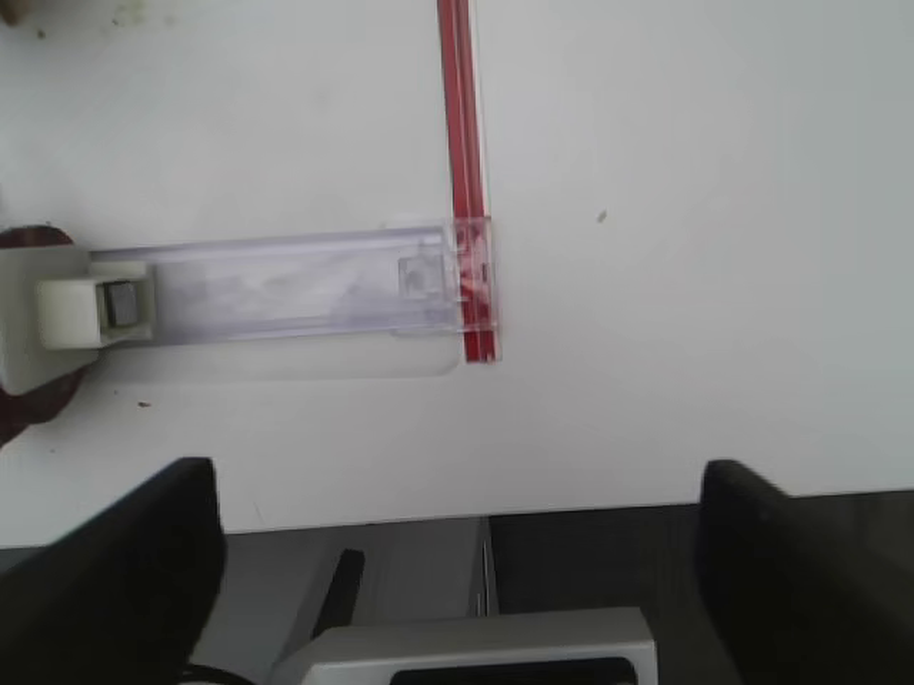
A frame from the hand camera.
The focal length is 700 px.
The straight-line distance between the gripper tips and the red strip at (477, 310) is 12 cm.
